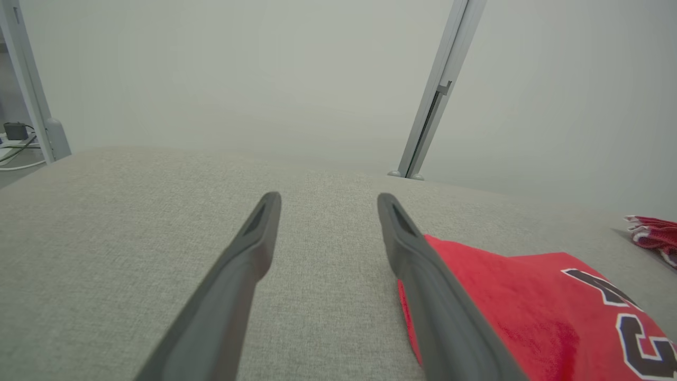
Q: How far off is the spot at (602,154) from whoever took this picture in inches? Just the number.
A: 28.5
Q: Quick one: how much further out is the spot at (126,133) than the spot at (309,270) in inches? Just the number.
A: 18.6
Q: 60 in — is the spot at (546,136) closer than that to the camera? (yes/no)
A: yes
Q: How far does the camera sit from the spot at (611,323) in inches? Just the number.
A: 6.9
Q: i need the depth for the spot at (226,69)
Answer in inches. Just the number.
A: 24.1
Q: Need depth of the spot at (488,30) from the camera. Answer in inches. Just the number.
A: 22.7
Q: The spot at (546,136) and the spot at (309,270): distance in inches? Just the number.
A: 31.2
